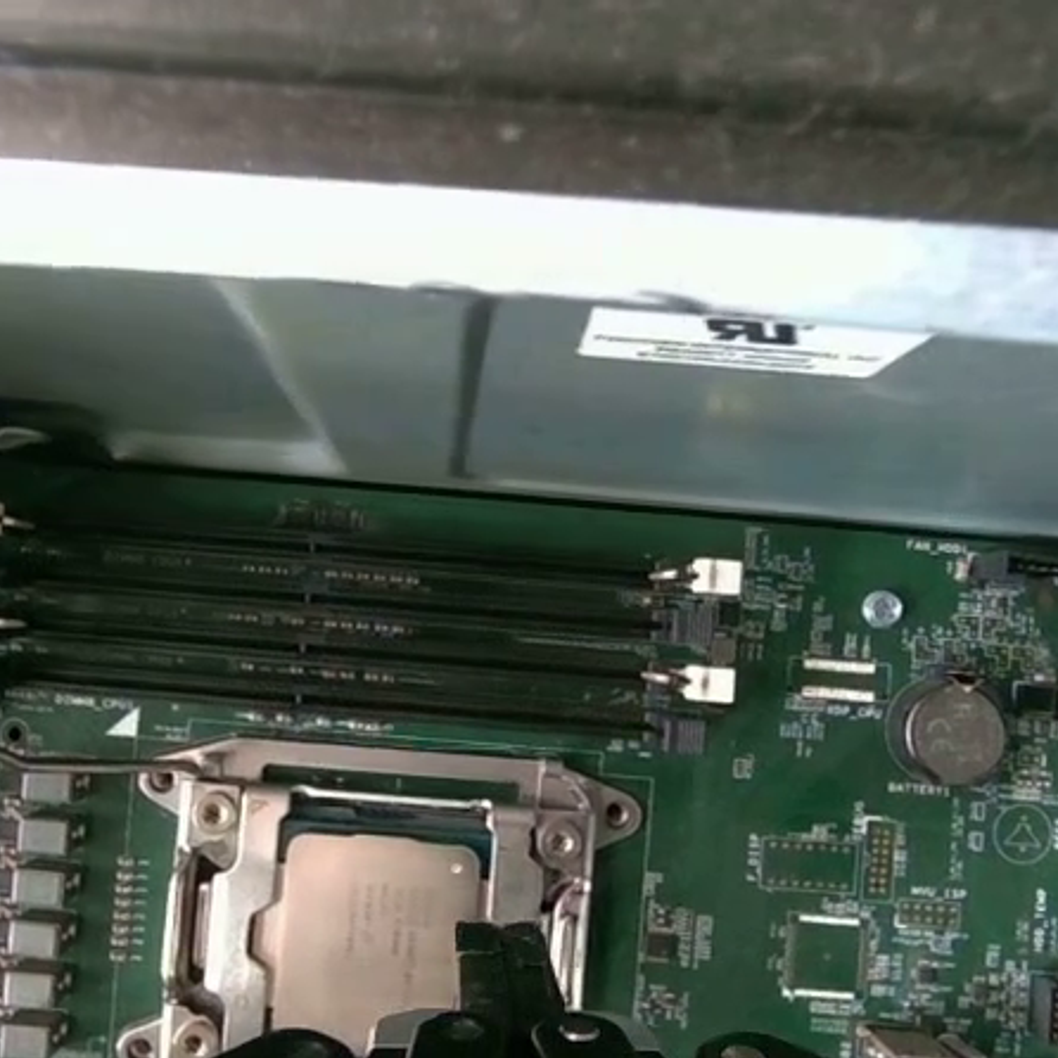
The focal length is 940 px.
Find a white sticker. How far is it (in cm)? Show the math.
Location: (617, 333)
Endpoints: (588, 331), (902, 356)
Size in pixels = √((902 − 588)² + (356 − 331)²) = 315 px
Actual size ≈ 3.0 cm
Depth = focal length × actual size / size in pixels = 940 × 3.0 / 315 = 9.0 cm
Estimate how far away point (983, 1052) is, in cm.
19.2
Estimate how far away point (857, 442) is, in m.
0.125
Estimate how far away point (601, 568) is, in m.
0.194
